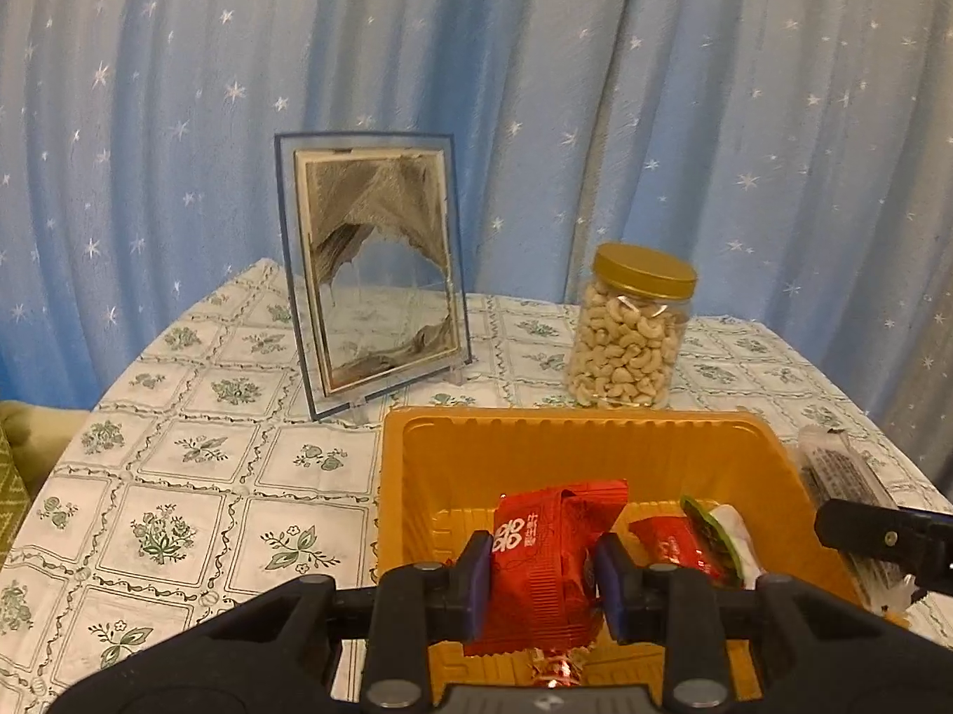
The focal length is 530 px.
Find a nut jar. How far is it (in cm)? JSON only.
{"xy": [637, 297], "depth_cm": 42.3}
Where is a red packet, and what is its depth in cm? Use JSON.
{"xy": [547, 531], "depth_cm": 14.7}
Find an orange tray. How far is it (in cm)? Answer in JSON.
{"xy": [449, 464], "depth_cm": 33.0}
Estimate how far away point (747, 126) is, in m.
0.637
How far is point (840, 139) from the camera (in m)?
0.703
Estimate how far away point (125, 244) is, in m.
0.559
